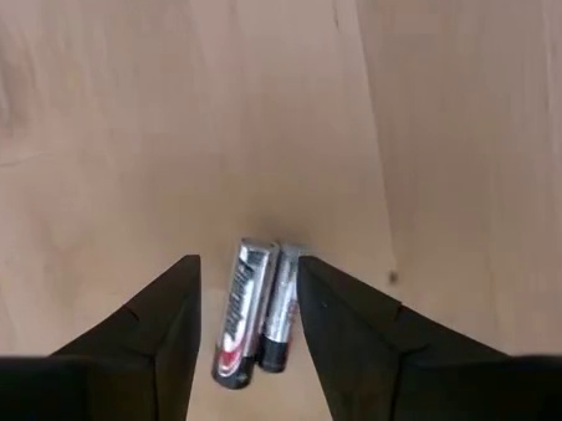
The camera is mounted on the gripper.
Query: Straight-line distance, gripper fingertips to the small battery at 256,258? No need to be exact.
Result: 1 centimetre
